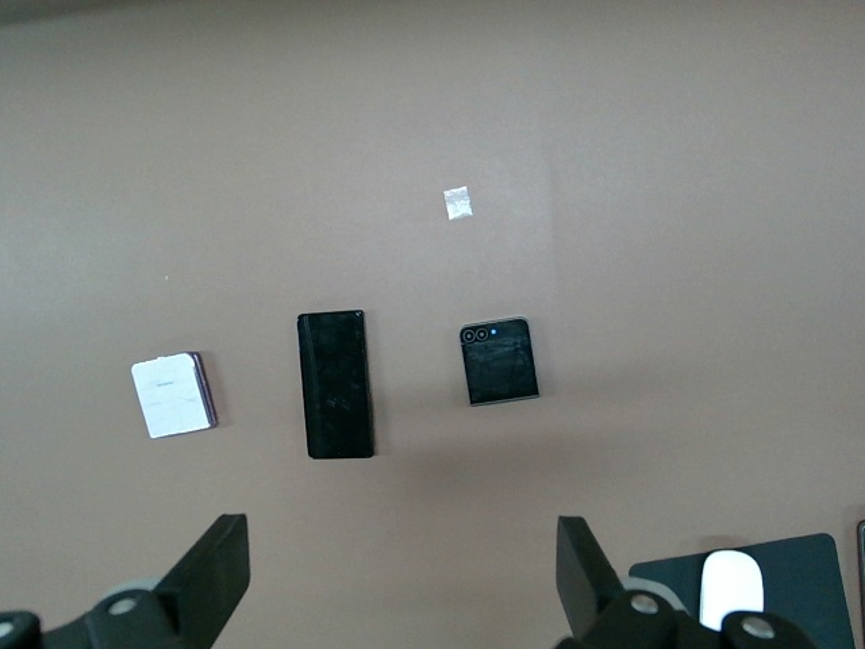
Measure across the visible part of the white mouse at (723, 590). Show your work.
Real size ~ 5.8 cm
Edge pixels: (700, 590), (762, 590)
Apparent size = 762 - 700 = 62 px
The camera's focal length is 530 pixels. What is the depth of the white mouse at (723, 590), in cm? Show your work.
Depth = focal length * real size / apparent size = 530 * 5.8 / 62 = 49.6 cm
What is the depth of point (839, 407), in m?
0.512
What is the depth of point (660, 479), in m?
0.538
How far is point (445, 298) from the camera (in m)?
0.538
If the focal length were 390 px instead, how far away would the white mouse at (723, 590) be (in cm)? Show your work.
Depth = focal length * real size / apparent size = 390 * 5.8 / 62 = 36.5 cm
